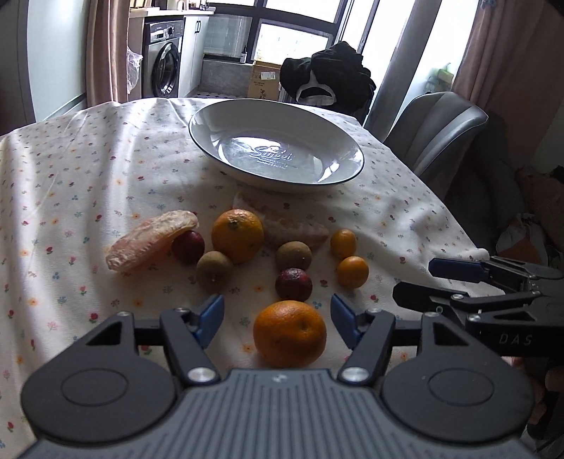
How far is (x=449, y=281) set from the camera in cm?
23.4

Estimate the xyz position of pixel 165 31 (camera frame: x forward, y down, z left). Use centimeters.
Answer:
(115.2, -127.2, 70.7)

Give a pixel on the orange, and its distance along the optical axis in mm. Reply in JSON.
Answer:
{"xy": [290, 333], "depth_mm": 132}

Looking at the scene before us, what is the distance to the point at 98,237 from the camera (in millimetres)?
175

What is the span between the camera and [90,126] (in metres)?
0.291

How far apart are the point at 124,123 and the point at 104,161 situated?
8.7 centimetres

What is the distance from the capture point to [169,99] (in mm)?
377

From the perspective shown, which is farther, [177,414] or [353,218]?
[353,218]

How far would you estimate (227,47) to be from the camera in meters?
2.163

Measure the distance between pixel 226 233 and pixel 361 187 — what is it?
7.96 inches

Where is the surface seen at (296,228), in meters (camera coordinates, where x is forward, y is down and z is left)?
(0.207, -0.006, -0.015)

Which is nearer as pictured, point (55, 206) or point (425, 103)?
point (55, 206)

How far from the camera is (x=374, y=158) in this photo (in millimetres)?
380

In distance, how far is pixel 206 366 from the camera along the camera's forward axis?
0.206ft

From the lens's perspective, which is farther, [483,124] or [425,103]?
[425,103]

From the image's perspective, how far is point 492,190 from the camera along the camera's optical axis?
3.113 feet

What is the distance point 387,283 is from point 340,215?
0.084 metres

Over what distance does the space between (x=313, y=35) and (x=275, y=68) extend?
64.7 centimetres
